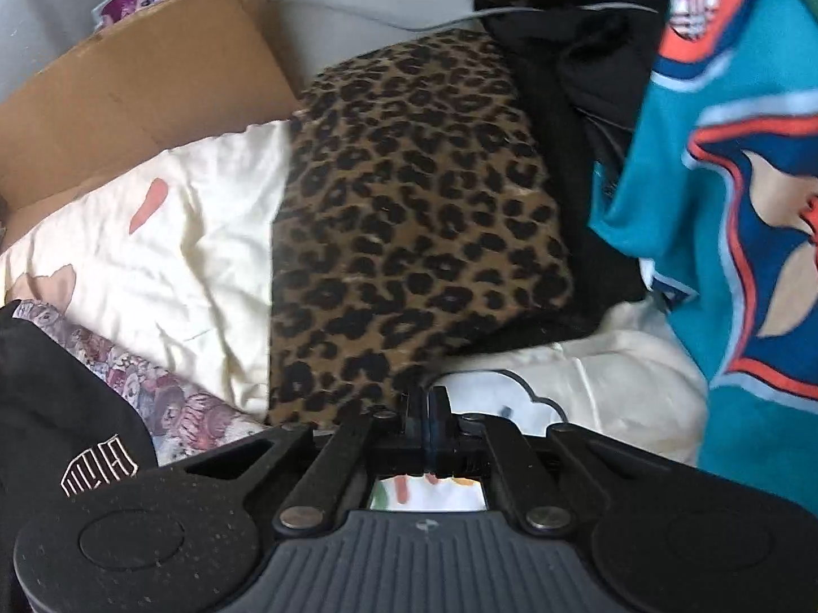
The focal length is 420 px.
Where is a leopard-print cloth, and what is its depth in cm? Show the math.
Location: (416, 228)
Edges: (273, 258), (542, 185)
Size in the image = √((542 - 273)² + (258 - 185)²) = 279 px
Physical size ≈ 18.9 cm
Depth = focal length × physical size / size in the image = 420 × 18.9 / 279 = 28.5 cm
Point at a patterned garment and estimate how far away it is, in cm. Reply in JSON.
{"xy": [186, 421], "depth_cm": 26.7}
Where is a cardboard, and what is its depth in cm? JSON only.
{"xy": [186, 70], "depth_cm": 33.7}
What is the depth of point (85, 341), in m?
0.32
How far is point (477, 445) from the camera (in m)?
0.09
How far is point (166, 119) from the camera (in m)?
0.40
